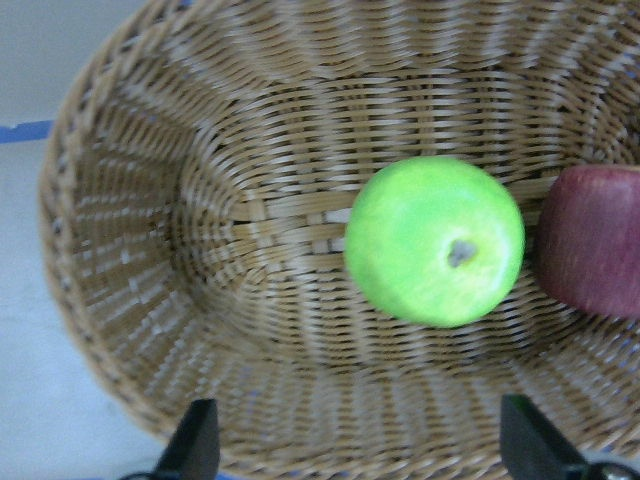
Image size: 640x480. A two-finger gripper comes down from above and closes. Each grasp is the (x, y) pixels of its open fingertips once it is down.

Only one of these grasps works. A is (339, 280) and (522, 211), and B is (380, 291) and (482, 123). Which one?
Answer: A

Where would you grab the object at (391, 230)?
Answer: [[354, 303], [498, 168]]

